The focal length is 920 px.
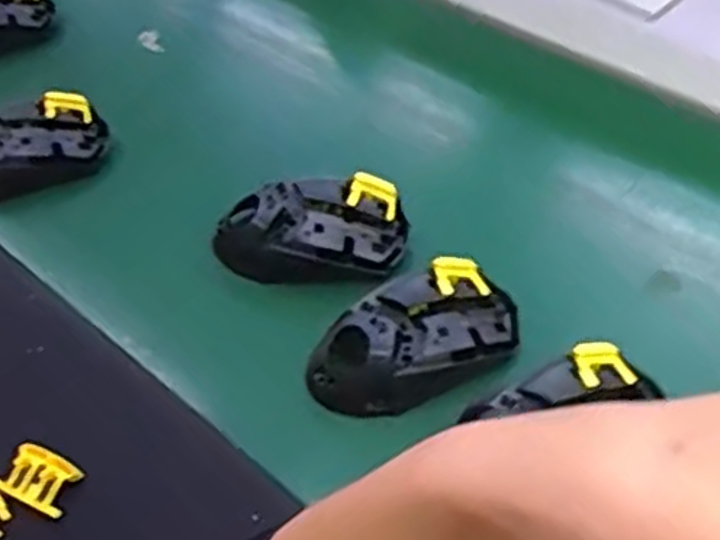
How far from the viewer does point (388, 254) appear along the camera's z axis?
1.796 ft

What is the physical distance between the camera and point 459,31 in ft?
2.723

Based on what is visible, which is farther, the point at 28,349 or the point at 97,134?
the point at 97,134

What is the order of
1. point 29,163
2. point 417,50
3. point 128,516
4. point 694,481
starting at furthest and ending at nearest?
point 417,50 > point 29,163 > point 128,516 > point 694,481

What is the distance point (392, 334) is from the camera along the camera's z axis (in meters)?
0.474

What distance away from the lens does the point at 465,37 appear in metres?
0.826

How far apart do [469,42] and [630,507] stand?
681 millimetres

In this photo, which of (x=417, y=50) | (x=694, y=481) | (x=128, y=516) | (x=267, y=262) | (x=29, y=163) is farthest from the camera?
(x=417, y=50)

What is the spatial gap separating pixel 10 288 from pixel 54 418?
9.4cm

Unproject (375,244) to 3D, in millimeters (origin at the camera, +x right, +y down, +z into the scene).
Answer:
(9, -15, 549)

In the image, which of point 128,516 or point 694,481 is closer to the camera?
point 694,481

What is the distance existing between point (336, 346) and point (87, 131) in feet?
0.859

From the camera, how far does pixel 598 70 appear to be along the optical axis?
66.3 centimetres

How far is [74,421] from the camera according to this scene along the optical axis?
58.7cm

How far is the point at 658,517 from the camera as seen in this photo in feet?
0.614

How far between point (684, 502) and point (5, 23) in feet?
2.233

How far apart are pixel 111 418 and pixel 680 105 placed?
0.434 metres

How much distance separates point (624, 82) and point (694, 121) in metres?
0.061

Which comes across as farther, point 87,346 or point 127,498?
point 87,346

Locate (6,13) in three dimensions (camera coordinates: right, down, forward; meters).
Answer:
(-0.273, -0.198, 0.731)

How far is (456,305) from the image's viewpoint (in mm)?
494

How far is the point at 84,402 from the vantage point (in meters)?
0.583

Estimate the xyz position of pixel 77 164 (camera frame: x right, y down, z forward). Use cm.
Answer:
(-18.9, -7.0, 62.7)
